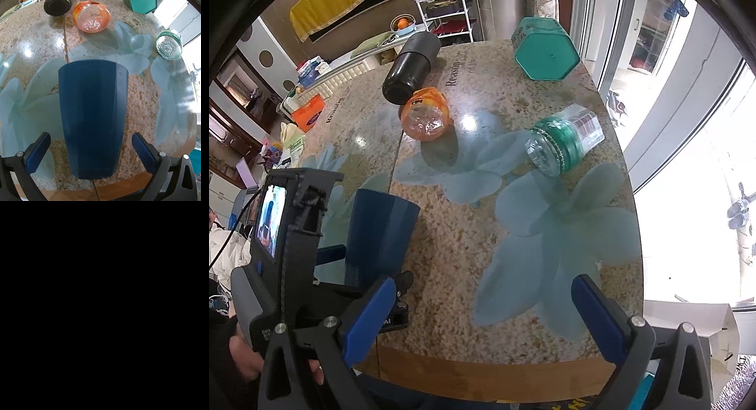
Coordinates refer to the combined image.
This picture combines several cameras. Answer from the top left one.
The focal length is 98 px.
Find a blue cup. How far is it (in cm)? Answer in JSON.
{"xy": [93, 114], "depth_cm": 7.4}
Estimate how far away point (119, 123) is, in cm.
8.1
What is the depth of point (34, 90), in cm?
13.7
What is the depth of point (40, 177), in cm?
12.4
